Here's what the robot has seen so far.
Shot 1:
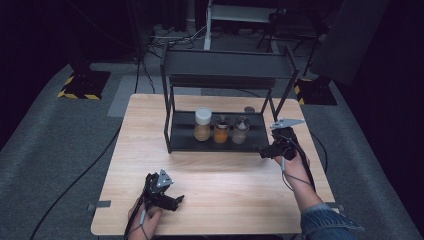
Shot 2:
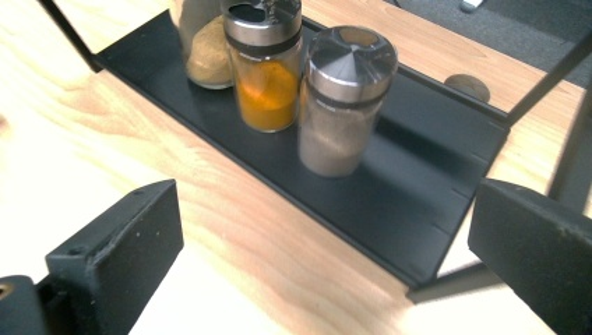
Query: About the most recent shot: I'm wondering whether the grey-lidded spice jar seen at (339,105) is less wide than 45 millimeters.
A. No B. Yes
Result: A. No
